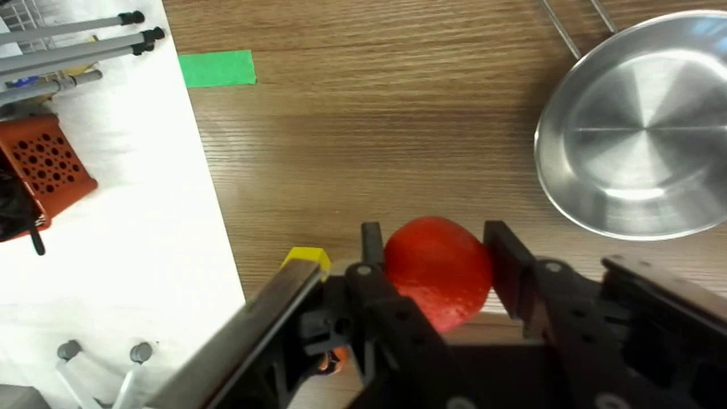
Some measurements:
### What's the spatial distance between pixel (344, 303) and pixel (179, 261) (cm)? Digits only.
135.4

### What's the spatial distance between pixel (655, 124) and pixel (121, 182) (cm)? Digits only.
130.5

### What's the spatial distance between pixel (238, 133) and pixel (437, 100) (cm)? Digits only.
15.4

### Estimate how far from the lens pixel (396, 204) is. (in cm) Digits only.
32.2

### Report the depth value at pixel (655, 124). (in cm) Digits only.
25.6

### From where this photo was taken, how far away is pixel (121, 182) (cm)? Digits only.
121.7

